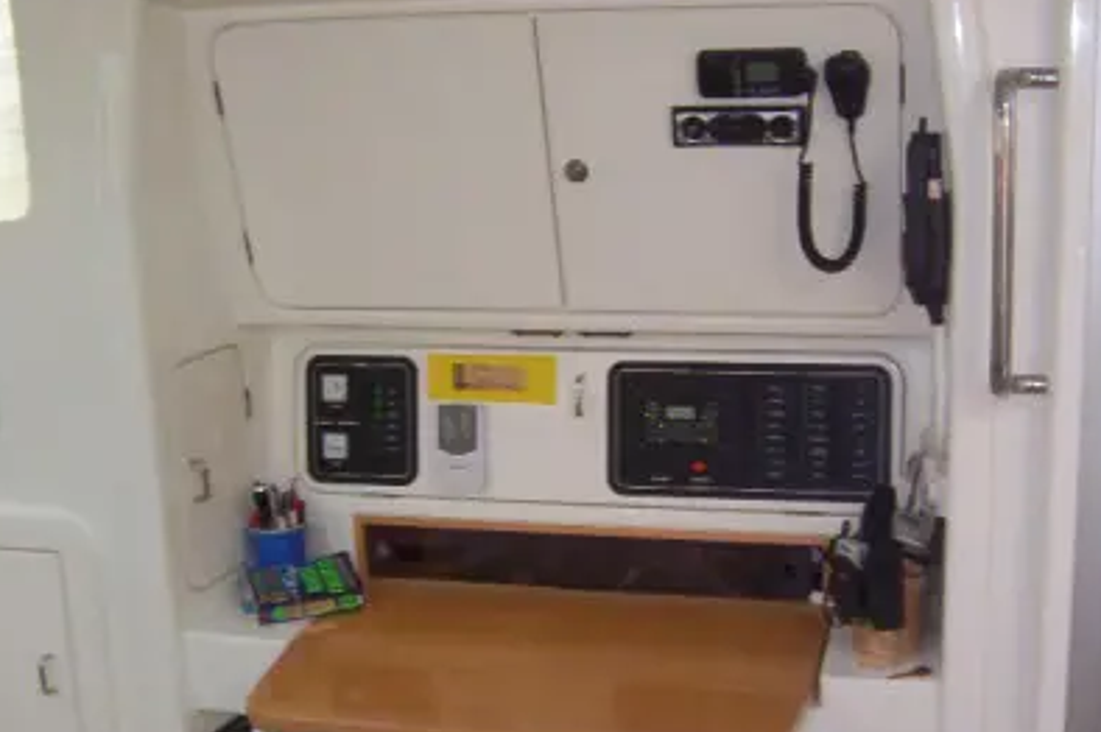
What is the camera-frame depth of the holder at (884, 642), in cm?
200.6
